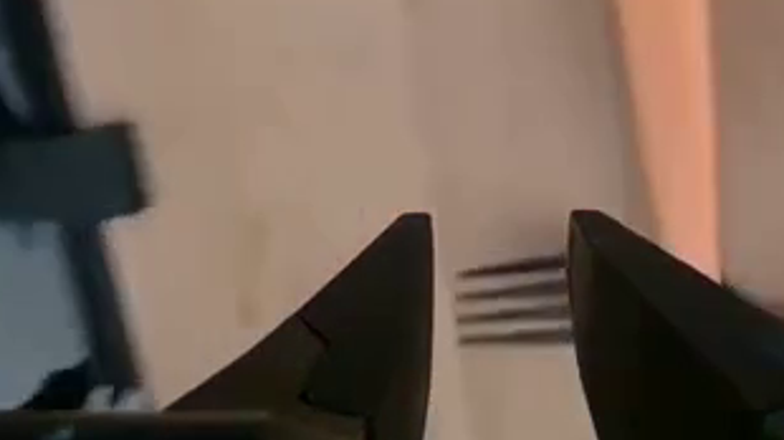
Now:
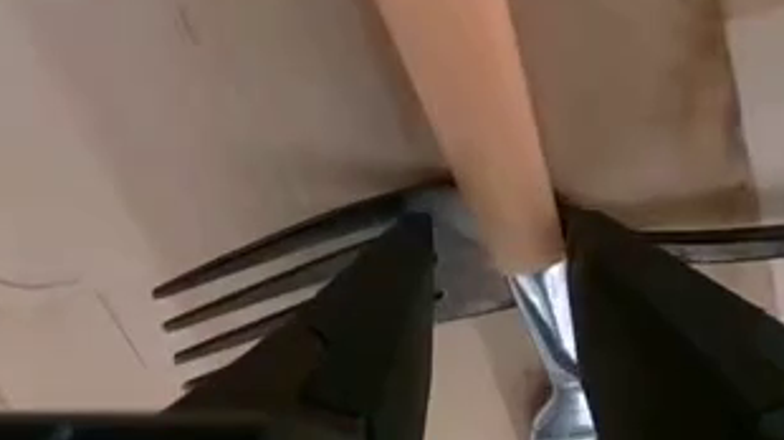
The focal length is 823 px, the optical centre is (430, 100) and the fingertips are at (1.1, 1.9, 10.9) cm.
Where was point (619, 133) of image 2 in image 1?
[772, 252]
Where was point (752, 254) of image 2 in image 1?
out of view
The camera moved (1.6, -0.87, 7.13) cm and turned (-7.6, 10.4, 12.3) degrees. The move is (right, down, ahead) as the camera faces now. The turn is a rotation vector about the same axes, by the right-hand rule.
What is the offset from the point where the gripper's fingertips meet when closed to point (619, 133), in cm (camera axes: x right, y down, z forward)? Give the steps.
In image 1: (772, 252)
Lens distortion: small
Corrected for the turn = (772, 252) rotated by (7.6, -10.4, -12.3) degrees = (617, 81)
Shift in y = 81 - 133 = -52 px
Pixels from centre = 81 - 100 = -19 px
Depth = (focal length · move down - pixels from centre · move ahead) / shift = (823 · (-0.87) - (-19) · 7.13) / (-52) = (-716.01 - (-135.47)) / (-52) = -580.54 / (-52) = 11.2 cm
Right of the camera = (x - centre x) · depth / focal length = (619 - 430) · 11.2 / 823 = 2.6 cm
Down from the camera = (y - centre y) · depth / focal length = (133 - 100) · 11.2 / 823 = 0.4 cm
Offset = (right, down, depth) - fingertips = (2.6, 0.4, 11.2) - (1.1, 1.9, 10.9) = (1.5, -1.5, 0.3) cm
Between the fingers? maybe
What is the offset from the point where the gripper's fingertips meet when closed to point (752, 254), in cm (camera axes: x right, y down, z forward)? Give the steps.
In image 1: out of view, so can't triangulate
Depth ≈ 11.1 cm
Right of the camera = (x - centre x) · depth / focal length = (752 - 430) · 11.1 / 823 = 4.3 cm
Down from the camera = (y - centre y) · depth / focal length = (254 - 100) · 11.1 / 823 = 2.1 cm
Offset = (right, down, depth) - fingertips = (4.3, 2.1, 11.1) - (1.1, 1.9, 10.9) = (3.2, 0.2, 0.2) cm
Between the fingers? maybe
